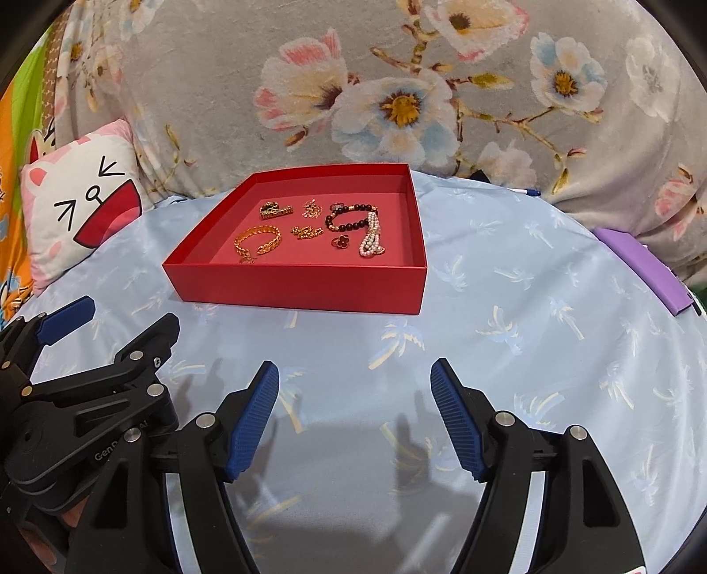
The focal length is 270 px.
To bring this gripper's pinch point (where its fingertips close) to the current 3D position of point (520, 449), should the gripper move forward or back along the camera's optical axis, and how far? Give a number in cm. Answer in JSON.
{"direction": "back", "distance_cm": 7.3}

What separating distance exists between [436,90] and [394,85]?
0.070 metres

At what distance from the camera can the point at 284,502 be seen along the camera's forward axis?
0.110 m

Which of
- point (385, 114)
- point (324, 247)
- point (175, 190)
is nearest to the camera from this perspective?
point (324, 247)

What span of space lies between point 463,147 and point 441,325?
1.241 feet

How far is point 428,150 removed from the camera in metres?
0.433

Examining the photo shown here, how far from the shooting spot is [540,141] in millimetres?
350

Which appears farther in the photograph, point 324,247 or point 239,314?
point 324,247

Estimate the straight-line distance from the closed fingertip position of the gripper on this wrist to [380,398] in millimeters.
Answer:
47

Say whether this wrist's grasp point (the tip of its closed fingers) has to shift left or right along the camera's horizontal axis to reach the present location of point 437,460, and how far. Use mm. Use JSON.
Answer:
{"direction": "right", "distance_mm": 45}

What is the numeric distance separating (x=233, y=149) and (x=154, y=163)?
0.788 feet

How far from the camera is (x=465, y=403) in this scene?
8.1 centimetres

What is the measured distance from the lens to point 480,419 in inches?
2.85

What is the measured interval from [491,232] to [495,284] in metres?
0.097

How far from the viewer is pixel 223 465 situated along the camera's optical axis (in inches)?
2.28

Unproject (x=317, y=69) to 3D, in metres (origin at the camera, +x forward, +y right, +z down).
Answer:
(0.333, -0.062, -0.377)

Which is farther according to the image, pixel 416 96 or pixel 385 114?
pixel 385 114

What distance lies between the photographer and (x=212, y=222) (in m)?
0.295

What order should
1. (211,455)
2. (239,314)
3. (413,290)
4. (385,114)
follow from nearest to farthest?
(211,455), (413,290), (239,314), (385,114)

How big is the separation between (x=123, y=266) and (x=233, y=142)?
1.044 feet

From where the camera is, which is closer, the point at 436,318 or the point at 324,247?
the point at 436,318

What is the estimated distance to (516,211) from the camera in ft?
1.114

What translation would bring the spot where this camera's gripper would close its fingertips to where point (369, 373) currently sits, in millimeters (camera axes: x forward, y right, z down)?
(51, 8, 16)

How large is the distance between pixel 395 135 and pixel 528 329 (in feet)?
1.279

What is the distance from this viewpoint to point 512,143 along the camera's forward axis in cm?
37.5

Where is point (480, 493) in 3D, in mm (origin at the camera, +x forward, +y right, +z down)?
(108, 67, 106)

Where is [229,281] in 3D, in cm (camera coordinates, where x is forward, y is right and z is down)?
(21.8, -10.9, -1.3)
